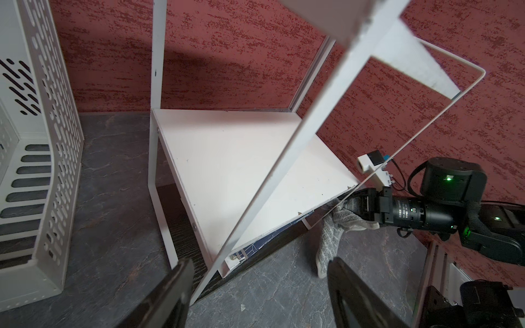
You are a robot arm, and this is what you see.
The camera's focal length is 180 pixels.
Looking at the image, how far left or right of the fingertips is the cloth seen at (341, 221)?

To line the gripper up with the cloth, it needs to move 162 mm to the right.

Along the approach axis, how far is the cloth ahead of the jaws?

Depth-wise, along the approach, the cloth lies in front of the fingers by 215 mm.

